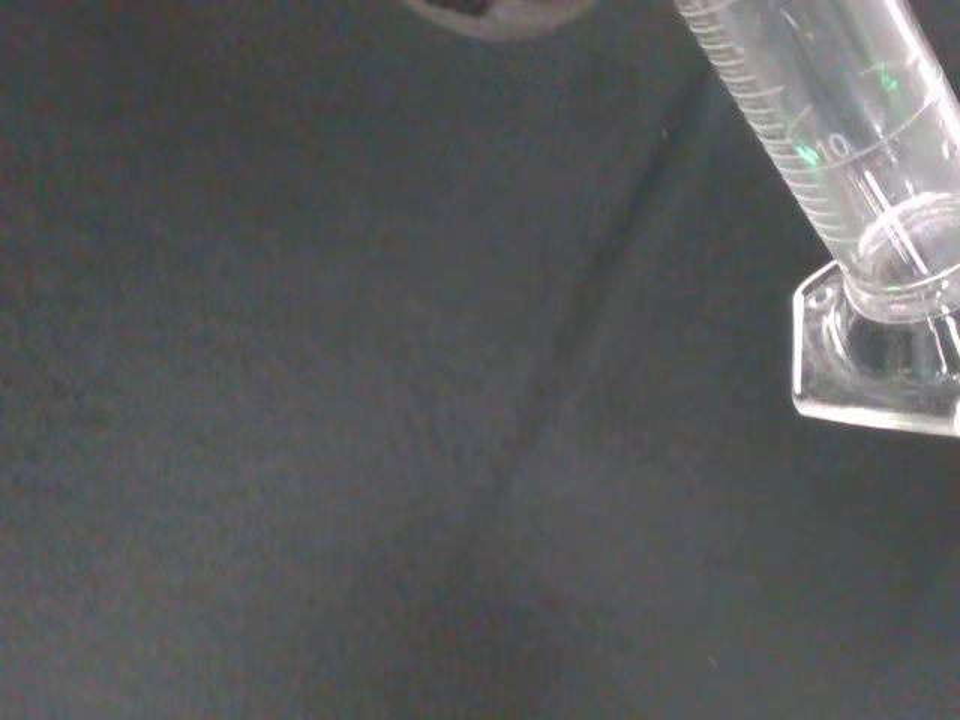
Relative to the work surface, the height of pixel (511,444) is 0mm.
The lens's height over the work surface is 304mm.
